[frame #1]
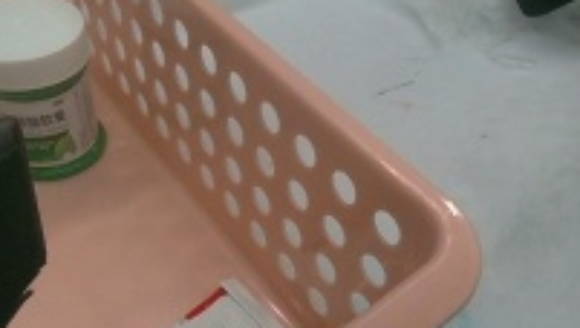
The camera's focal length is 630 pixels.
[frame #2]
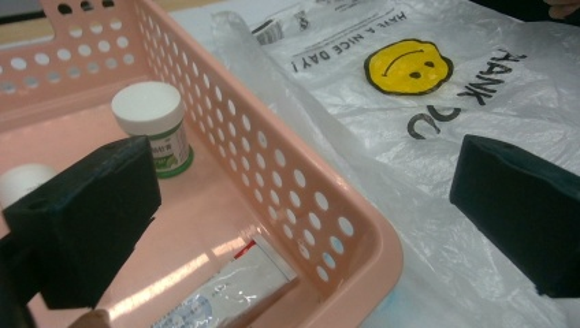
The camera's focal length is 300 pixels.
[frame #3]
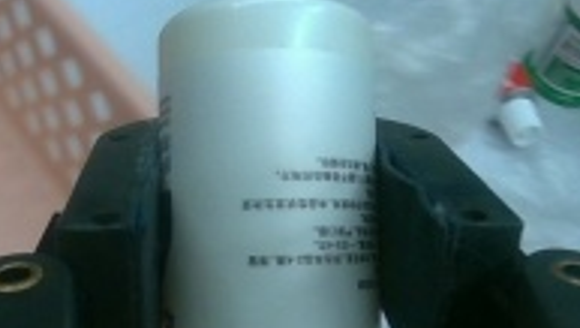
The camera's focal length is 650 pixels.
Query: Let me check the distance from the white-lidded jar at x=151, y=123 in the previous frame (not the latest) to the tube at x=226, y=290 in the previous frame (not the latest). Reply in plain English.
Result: My estimate is 10.4 centimeters.
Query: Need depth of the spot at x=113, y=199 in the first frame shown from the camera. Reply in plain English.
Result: 22.9 centimeters.
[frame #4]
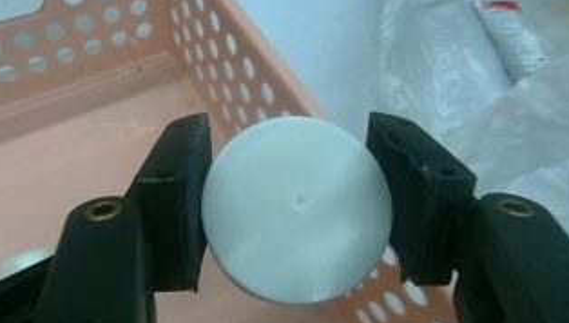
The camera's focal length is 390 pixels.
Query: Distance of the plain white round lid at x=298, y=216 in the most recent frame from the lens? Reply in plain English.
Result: Its depth is about 7.6 centimeters.
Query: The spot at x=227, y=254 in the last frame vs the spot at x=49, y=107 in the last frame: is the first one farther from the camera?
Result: no
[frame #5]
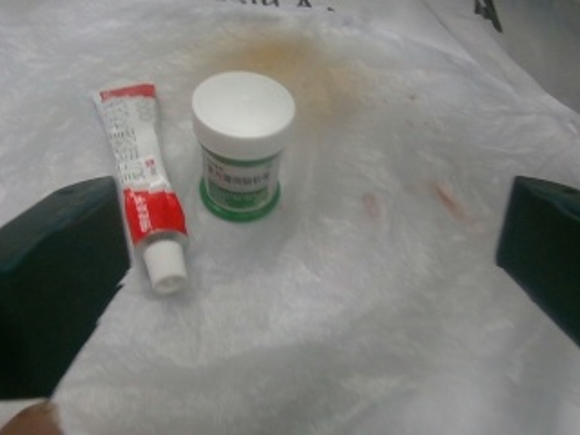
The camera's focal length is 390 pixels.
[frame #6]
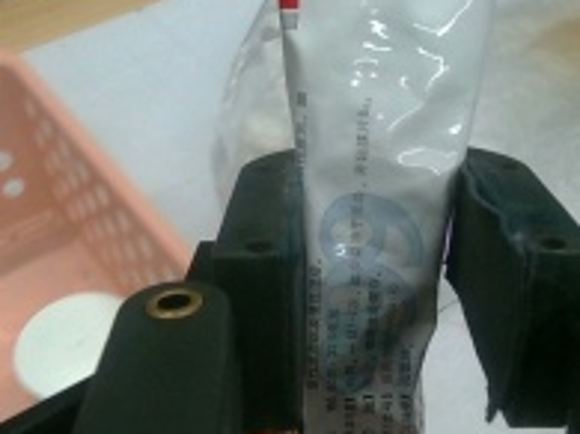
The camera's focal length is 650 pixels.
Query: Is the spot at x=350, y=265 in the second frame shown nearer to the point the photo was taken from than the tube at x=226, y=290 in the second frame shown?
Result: yes
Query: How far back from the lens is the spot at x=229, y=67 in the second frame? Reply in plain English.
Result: Roughly 31.4 centimeters.
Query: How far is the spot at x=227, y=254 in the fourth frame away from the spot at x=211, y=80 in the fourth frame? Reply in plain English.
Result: ~14.6 centimeters
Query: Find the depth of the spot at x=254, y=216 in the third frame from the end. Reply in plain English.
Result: Looks like 7.6 centimeters.
